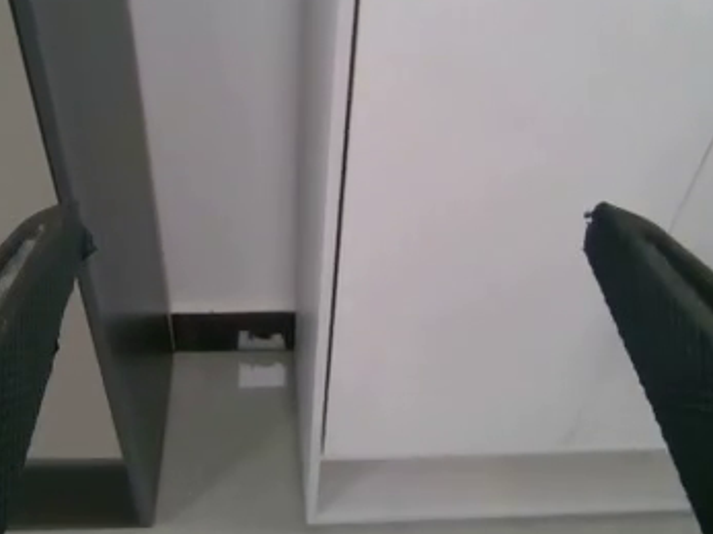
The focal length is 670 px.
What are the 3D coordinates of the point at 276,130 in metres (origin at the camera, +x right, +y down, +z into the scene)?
(-0.082, -0.137, 0.666)

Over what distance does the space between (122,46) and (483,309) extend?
36.3 cm

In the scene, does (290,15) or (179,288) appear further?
(179,288)

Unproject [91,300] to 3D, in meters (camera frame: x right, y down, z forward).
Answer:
(-0.187, 0.024, 0.455)

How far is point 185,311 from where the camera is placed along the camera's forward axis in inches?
32.17

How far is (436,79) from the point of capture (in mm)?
380

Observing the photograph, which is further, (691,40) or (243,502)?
(243,502)

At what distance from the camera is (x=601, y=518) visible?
0.76 metres

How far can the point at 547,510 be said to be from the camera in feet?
2.42

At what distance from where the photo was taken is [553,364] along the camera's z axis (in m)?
0.58

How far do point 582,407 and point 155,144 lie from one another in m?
0.48

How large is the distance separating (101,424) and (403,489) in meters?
0.33

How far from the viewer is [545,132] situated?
1.366ft

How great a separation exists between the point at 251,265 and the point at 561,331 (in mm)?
373

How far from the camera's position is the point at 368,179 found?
0.42 m

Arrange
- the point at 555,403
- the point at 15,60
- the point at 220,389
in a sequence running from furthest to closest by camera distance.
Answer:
the point at 220,389 > the point at 555,403 > the point at 15,60

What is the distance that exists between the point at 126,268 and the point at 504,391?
1.119ft

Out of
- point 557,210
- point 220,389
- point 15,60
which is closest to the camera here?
point 15,60

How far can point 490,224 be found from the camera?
458 millimetres

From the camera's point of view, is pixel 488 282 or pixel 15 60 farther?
pixel 488 282

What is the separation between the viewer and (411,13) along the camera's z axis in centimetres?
35.2

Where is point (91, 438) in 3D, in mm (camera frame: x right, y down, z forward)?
(-230, 149, 561)

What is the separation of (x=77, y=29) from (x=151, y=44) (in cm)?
19.5
